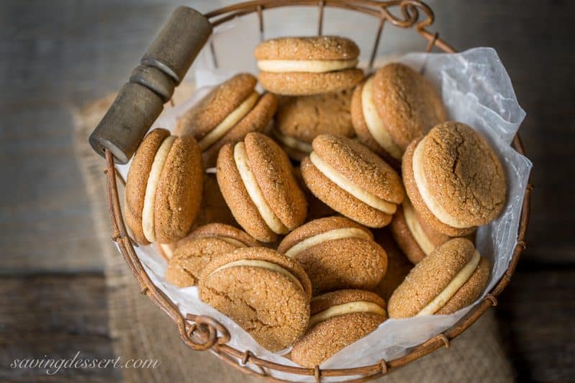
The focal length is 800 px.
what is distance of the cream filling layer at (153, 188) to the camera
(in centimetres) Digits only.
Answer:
33.4
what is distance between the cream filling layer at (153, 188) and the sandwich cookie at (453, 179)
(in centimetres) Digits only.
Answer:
12.6
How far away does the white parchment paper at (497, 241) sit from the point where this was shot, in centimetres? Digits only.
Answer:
34.8
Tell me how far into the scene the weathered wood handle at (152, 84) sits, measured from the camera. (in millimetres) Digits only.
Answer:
350
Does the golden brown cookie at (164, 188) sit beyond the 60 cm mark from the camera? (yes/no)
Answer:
No
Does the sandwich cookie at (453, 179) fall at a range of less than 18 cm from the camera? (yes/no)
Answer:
No
